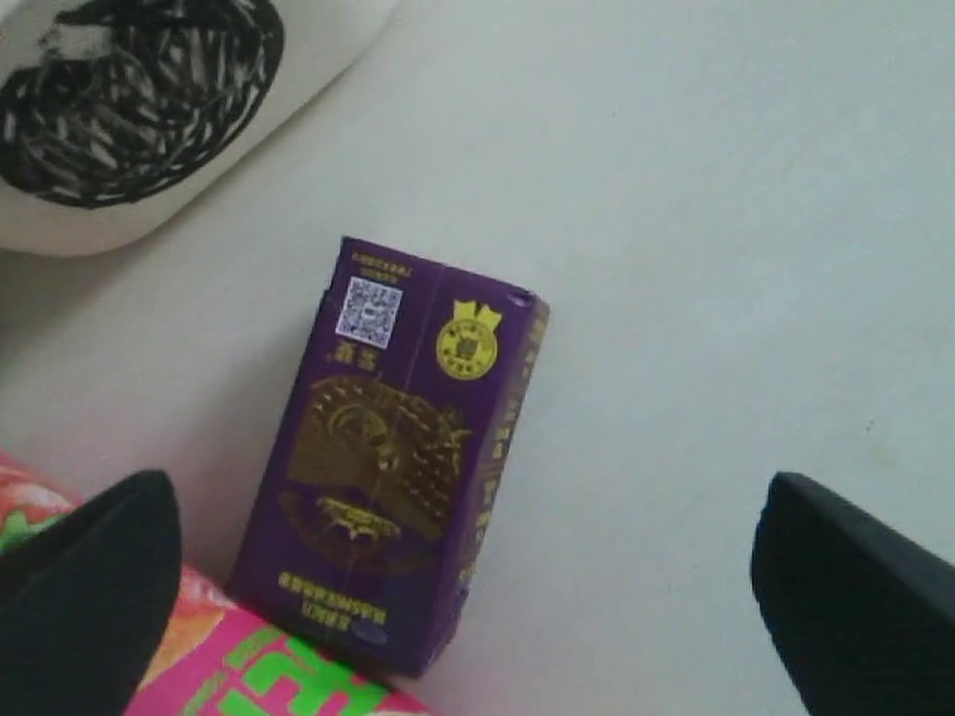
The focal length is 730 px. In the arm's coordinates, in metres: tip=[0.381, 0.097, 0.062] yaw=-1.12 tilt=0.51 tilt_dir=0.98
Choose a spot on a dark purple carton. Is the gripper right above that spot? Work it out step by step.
Dark purple carton: pixel (394, 454)
Spot straight below the gripper: (539, 472)
Error right in the image ≈ -0.026 m
Error up in the image ≈ 0.007 m
Image right, in the arm's axes = (cos(yaw), sin(yaw)) = (cos(-1.12), sin(-1.12)) = (0.436, -0.900)
Image up, in the arm's axes = (-sin(yaw), cos(yaw)) = (0.900, 0.436)
Move = error right · image right + error up · image up = -0.026 · (0.436, -0.900) + 0.007 · (0.900, 0.436) = (-0.005, 0.026) m
Goal = tip + move = (0.381, 0.097) + (-0.005, 0.026) = (0.376, 0.123) m
Distance to move = √((-0.005)² + 0.026²) = 0.026 m
Lined up (within 0.02 m)? 0.026 ≥ 0.02, so no
